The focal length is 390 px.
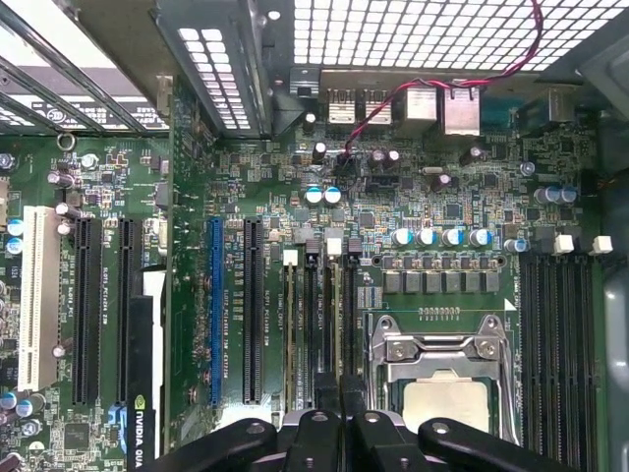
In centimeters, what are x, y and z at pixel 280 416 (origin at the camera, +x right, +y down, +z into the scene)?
(-1.6, 8.6, 19.2)

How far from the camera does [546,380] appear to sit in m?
0.20

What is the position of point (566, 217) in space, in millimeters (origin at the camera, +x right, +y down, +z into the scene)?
(137, -13, 208)

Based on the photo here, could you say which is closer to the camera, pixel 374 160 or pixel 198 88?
pixel 198 88

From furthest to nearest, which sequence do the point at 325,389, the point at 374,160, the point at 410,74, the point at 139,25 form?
the point at 374,160 → the point at 410,74 → the point at 325,389 → the point at 139,25

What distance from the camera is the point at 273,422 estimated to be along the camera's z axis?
192 mm

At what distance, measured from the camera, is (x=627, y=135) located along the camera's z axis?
19.1 cm

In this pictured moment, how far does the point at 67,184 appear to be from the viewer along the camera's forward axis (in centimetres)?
19.3

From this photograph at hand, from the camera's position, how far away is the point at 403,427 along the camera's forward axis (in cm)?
11.7

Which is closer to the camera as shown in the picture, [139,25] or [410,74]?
[139,25]

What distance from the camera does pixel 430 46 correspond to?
152mm

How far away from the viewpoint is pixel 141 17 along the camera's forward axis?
0.10 m

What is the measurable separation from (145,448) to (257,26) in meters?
0.14

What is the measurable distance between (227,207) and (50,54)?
9.7cm

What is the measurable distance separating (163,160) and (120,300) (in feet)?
0.24

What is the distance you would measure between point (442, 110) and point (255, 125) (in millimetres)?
88

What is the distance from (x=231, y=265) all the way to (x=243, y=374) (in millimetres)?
54

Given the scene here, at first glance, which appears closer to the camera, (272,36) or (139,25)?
(139,25)

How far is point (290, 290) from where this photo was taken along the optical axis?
6.75 inches

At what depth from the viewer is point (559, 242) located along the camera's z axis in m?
0.19

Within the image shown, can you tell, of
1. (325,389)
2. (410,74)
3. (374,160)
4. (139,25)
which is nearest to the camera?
(139,25)

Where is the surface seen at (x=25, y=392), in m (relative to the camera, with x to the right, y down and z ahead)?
(-0.139, 0.073, 0.186)

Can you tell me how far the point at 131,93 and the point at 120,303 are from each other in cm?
10.0
